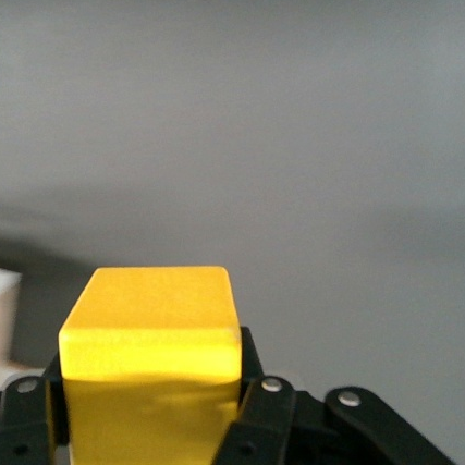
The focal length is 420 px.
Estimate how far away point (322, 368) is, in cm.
52.4
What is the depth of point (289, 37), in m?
0.42
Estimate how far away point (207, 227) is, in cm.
48.8
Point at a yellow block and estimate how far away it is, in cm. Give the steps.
Position in the image: (150, 344)
Edge pixels: (61, 365), (240, 365)
Span in the image = 240 − 61 = 179 px
Physical span ≈ 4.7 cm
Distance = focal length × physical span ÷ span in the image = 420 × 4.7 ÷ 179 = 11.0 cm
